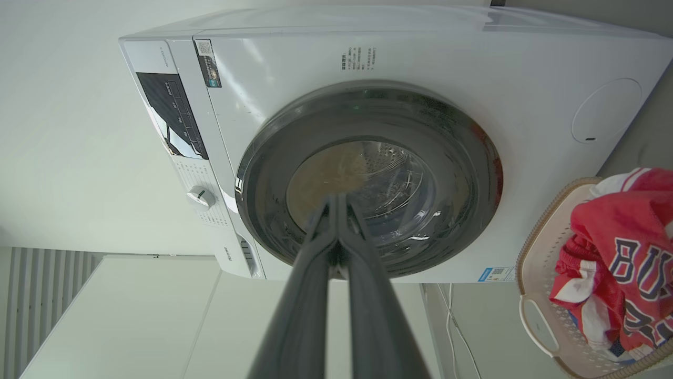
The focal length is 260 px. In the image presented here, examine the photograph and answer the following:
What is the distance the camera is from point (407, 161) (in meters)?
0.508

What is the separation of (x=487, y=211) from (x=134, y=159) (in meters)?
1.396

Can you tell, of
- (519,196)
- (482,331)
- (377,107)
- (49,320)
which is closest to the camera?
(377,107)

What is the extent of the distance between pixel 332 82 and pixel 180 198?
4.037ft

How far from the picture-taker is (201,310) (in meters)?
1.292

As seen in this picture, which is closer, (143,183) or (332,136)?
(332,136)

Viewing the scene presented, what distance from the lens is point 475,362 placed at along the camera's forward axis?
98.9cm

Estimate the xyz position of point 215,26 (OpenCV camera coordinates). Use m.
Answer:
(-0.181, -0.246, 0.390)

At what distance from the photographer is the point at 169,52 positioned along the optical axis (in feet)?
1.186

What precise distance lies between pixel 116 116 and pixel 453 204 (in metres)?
1.291

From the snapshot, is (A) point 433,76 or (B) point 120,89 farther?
(B) point 120,89

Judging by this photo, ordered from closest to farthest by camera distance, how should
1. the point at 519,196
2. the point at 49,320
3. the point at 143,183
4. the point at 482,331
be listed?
the point at 519,196 → the point at 482,331 → the point at 143,183 → the point at 49,320

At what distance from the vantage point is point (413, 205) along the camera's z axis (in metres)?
0.575

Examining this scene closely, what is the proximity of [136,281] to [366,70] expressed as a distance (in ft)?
5.592

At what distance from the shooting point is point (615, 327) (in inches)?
15.48

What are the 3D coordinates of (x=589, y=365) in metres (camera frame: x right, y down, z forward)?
(0.423, 0.296, 0.395)

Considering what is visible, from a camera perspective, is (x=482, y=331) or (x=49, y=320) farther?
(x=49, y=320)

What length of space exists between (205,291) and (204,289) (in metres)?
0.014

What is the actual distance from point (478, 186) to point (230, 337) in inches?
49.50

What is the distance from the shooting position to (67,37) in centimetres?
85.2

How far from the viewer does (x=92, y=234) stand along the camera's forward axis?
1508 millimetres

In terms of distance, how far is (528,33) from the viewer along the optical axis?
33.3 cm

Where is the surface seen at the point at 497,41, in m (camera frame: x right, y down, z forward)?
(0.221, -0.196, 0.340)
